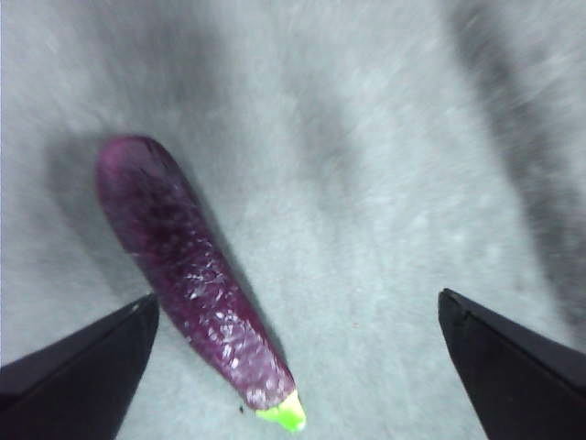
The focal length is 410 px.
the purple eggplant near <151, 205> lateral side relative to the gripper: left
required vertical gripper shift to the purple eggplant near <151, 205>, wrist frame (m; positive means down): -0.012
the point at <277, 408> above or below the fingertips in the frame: below
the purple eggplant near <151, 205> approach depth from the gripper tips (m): 0.065
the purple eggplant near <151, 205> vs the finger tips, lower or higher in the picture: higher
